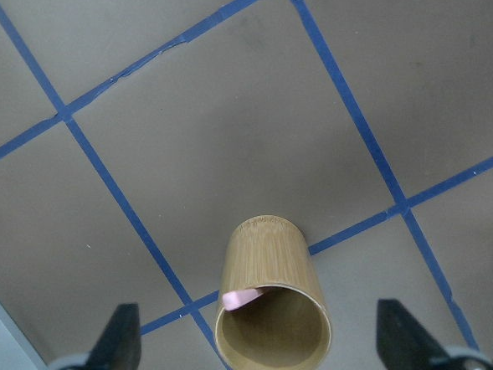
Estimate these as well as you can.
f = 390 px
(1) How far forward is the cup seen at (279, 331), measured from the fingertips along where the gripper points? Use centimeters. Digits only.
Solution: 15.4
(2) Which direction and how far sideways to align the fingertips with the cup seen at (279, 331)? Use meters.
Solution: 0.032 right
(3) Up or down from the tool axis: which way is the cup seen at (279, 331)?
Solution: down
